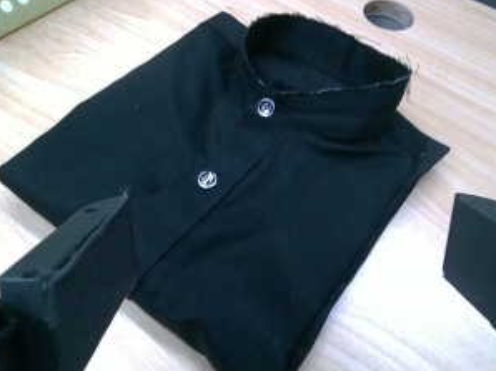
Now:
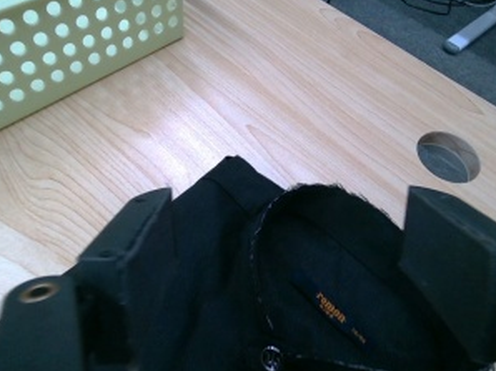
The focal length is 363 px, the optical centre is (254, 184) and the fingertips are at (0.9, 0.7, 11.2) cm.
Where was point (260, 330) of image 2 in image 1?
[255, 91]
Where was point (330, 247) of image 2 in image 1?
[300, 67]
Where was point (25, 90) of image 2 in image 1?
out of view
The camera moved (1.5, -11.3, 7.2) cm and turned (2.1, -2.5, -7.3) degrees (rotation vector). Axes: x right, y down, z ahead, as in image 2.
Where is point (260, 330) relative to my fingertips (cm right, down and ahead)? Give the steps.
Same point in image 1: (255, 91)
Lens distortion: small
Without the rotation = (255, 91) rotated by (-2.1, 2.5, 7.3) degrees = (282, 107)
Parallax in y = 107 - 330 = -223 px
Pixels from centre = 107 - 184 = -77 px
Depth = (focal length × move down - pixels from centre × move ahead) / parallax = (363 × (-11.3) - (-77) × 7.2) / (-223) = (-4101.9 - (-554.4)) / (-223) = -3547.5 / (-223) = 15.9 cm
Right of the camera = (x - centre x) × depth / focal length = (260 - 254) × 15.9 / 363 = 0.3 cm
Down from the camera = (y - centre y) × depth / focal length = (330 - 184) × 15.9 / 363 = 6.4 cm
Offset = (right, down, depth) - fingertips = (0.3, 6.4, 15.9) - (0.9, 0.7, 11.2) = (-0.6, 5.7, 4.7) cm
Between the fingers? no
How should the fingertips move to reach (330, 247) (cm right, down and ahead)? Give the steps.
Same point in image 1: (300, 67)
Lens distortion: small
Without the rotation = (300, 67) rotated by (-2.1, 2.5, 7.3) degrees = (329, 88)
Parallax in y = 88 - 247 = -159 px
Pixels from centre = 88 - 184 = -96 px
Depth = (focal length × move down - pixels from centre × move ahead) / parallax = (363 × (-11.3) - (-96) × 7.2) / (-159) = (-4101.9 - (-691.2)) / (-159) = -3410.7 / (-159) = 21.5 cm
Right of the camera = (x - centre x) × depth / focal length = (330 - 254) × 21.5 / 363 = 4.5 cm
Down from the camera = (y - centre y) × depth / focal length = (247 - 184) × 21.5 / 363 = 3.7 cm
Offset = (right, down, depth) - fingertips = (4.5, 3.7, 21.5) - (0.9, 0.7, 11.2) = (3.6, 3.0, 10.3) cm
Between the fingers? no
